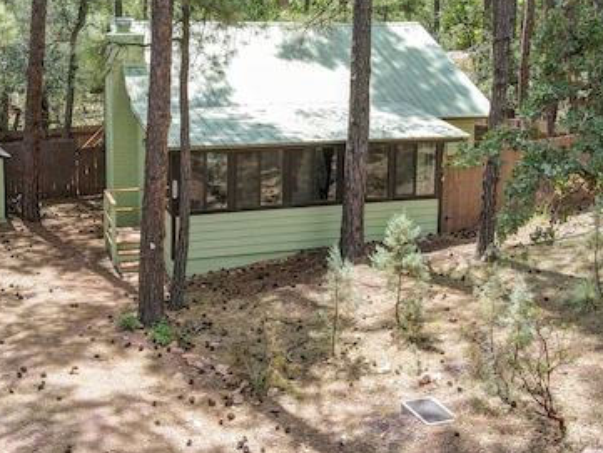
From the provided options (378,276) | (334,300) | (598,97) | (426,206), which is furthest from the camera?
(426,206)

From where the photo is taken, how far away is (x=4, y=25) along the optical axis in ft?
42.1

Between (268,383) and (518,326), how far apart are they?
2.67m

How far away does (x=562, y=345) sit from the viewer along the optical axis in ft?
26.2

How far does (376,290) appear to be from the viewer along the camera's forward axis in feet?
37.2

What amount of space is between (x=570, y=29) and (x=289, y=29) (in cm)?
1160

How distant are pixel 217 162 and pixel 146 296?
331 centimetres

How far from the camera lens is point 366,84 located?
12.1 meters

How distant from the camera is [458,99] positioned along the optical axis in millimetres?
16557

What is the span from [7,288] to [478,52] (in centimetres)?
1839

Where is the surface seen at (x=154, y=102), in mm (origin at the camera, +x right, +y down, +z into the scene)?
(-1890, -1588, 9916)

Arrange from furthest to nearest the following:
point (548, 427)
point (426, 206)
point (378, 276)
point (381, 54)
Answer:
point (381, 54), point (426, 206), point (378, 276), point (548, 427)

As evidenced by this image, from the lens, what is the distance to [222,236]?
13244mm

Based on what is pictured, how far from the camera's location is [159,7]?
31.6 feet

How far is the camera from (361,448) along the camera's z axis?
692 cm

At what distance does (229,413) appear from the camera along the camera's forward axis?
776 cm

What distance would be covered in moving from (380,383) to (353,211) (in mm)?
4897

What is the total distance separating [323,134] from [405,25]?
21.1 feet

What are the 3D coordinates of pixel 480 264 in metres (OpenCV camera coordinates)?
(2.74, 0.59, 12.08)

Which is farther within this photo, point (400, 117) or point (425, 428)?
point (400, 117)

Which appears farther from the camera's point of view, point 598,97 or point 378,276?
point 378,276

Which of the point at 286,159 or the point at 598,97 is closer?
the point at 598,97

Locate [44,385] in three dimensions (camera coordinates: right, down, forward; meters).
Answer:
(-2.77, 1.71, 8.29)
